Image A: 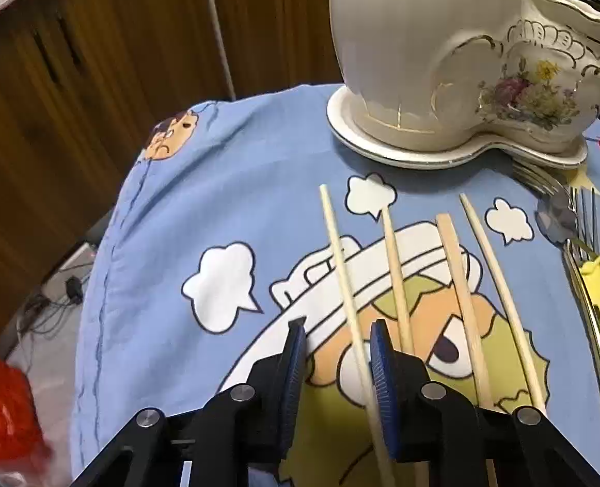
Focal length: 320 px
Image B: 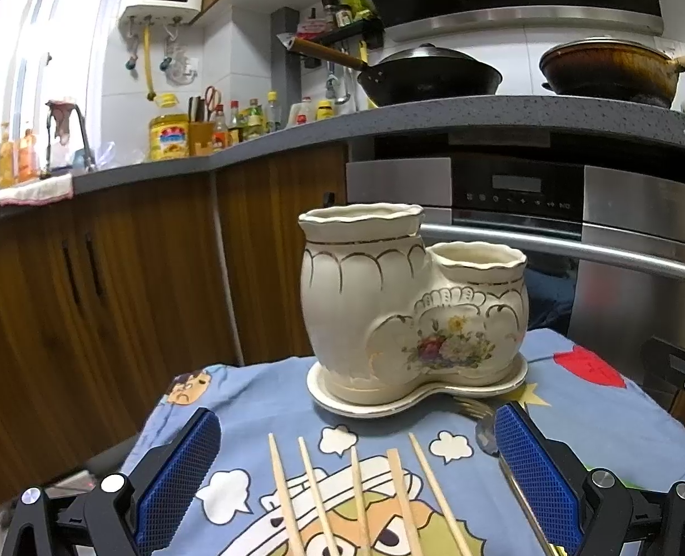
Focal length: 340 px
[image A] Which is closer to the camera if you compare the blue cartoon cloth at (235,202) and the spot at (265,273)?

spot at (265,273)

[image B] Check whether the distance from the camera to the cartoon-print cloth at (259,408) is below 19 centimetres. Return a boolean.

false

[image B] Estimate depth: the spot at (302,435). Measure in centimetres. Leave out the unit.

23.1

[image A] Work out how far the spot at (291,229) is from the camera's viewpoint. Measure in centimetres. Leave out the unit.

15.9

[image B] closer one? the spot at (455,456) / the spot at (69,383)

spot at (455,456)

